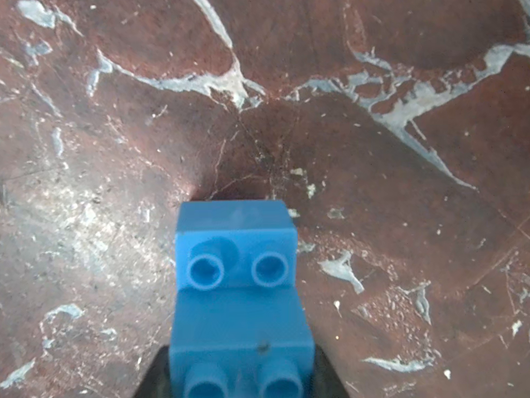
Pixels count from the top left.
The photo places the blue brick seen at 241,358 at a depth of 0.079 m.
You point straight at the blue brick seen at 241,358 after moving 0.000 m right and 0.016 m up.
